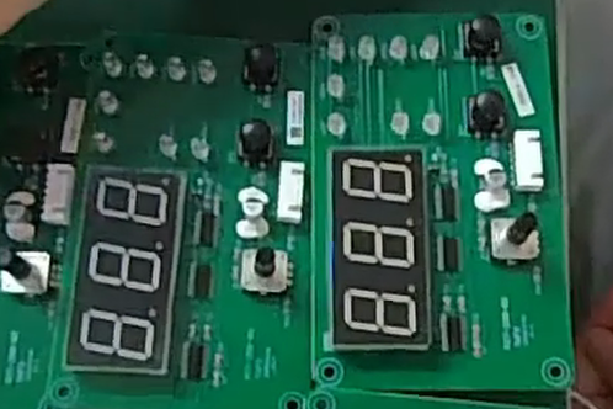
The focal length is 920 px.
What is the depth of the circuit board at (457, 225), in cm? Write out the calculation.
Endpoints: (441, 14), (441, 390)
Physical size ≈ 11.5 cm
Size in the image = 390 - 14 = 376 px
Distance from the camera = focal length · physical size / size in the image = 920 · 11.5 / 376 = 28.1 cm
